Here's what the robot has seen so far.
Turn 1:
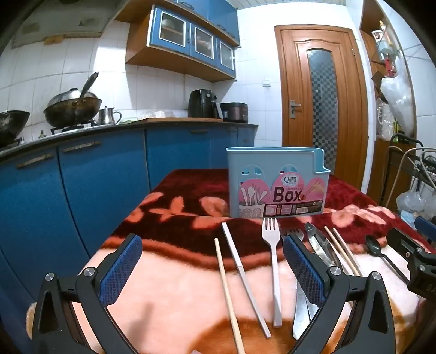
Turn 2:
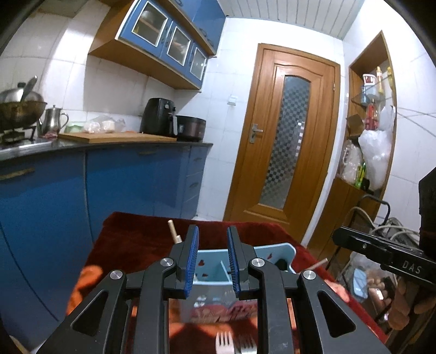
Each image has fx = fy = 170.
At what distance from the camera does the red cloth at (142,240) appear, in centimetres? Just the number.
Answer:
36.7
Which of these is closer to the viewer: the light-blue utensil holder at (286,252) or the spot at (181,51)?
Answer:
light-blue utensil holder at (286,252)
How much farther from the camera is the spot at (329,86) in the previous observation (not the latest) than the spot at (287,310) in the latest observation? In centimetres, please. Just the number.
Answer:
101.2
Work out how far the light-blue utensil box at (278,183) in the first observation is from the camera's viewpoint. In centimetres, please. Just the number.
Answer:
25.2
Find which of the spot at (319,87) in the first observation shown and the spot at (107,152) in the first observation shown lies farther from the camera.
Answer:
spot at (319,87) in the first observation shown
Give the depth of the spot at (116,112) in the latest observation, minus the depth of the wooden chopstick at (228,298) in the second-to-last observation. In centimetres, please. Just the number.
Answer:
86.2
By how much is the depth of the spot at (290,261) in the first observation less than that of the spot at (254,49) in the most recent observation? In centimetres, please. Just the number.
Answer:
113.8
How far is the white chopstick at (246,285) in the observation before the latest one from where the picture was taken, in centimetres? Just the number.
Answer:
14.4
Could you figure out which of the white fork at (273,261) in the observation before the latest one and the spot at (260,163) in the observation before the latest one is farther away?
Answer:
spot at (260,163) in the observation before the latest one
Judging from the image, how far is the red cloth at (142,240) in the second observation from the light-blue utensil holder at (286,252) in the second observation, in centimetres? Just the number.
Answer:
32.0
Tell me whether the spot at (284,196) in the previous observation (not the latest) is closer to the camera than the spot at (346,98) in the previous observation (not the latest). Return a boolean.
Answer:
True
